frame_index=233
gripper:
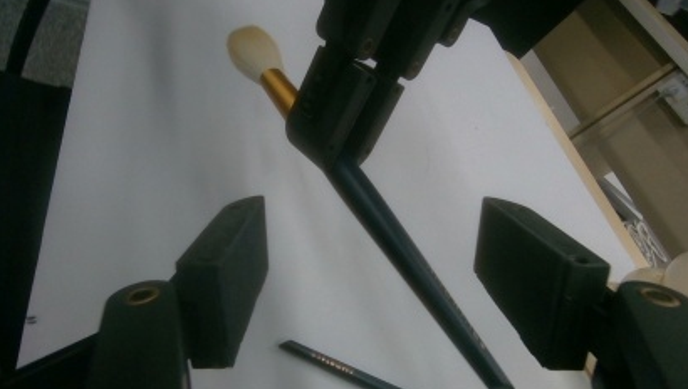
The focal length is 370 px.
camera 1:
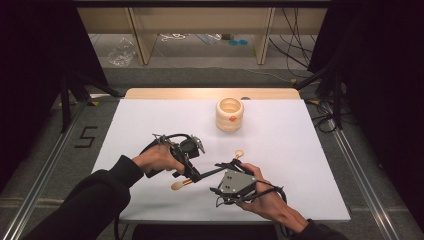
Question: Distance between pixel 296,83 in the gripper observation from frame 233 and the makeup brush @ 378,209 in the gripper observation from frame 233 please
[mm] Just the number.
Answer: 175

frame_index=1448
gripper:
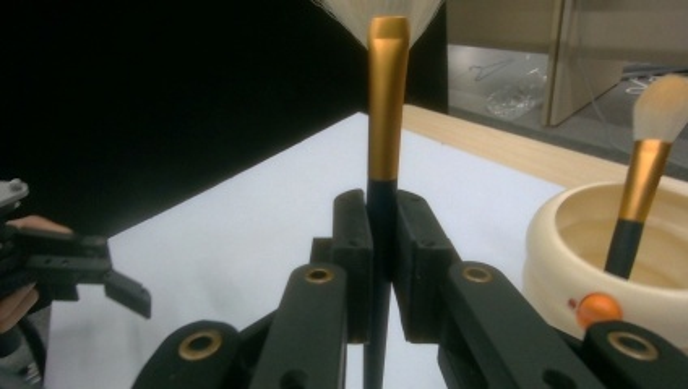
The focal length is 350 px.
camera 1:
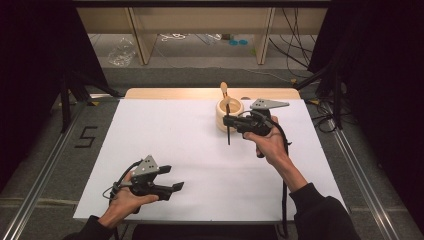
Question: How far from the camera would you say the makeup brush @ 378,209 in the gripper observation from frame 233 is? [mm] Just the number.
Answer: 133

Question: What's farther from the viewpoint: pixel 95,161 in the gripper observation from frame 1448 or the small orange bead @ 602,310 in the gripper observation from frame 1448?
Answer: pixel 95,161 in the gripper observation from frame 1448

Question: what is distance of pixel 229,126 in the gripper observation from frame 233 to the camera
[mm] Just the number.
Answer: 224

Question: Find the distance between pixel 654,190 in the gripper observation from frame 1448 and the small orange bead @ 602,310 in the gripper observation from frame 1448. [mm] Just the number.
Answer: 84

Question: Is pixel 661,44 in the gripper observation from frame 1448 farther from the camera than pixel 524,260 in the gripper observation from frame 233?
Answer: yes

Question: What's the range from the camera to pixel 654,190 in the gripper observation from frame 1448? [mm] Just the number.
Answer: 193

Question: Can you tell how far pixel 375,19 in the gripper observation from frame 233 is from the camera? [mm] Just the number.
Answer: 110

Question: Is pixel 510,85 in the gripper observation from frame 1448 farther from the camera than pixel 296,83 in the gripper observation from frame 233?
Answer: yes

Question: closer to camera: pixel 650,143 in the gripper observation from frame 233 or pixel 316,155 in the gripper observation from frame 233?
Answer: pixel 316,155 in the gripper observation from frame 233

